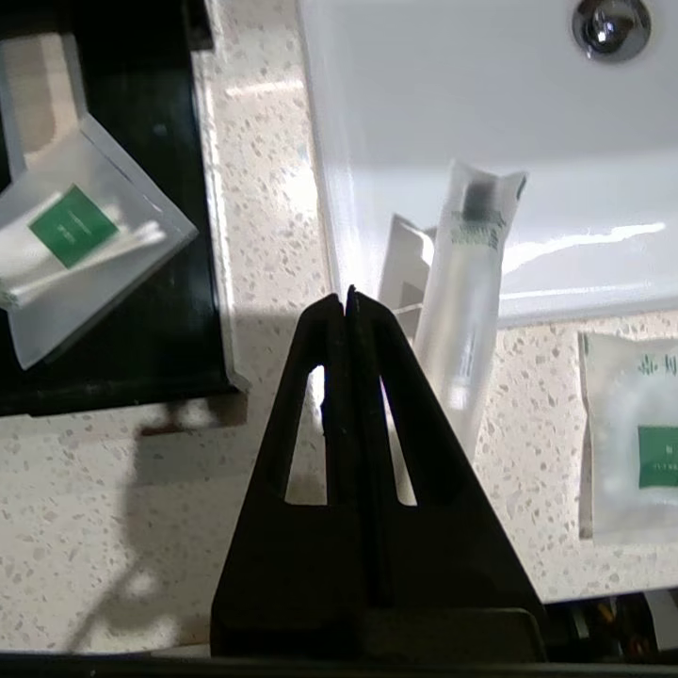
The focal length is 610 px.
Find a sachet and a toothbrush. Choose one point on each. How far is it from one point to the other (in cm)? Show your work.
Sachet: at (657, 437), depth ≈ 26.4 cm
Toothbrush: at (464, 311), depth ≈ 27.6 cm
Offset in the image plane ≈ 9.8 cm
Depth offset = 27.6 - 26.4 = 1.2 cm
Distance = √(offset in the image plane² + depth offset²) = √(9.8² + 1.2²) = 9.9 cm
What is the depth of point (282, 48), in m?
0.298
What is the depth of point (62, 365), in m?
0.284
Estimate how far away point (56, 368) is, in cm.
28.4
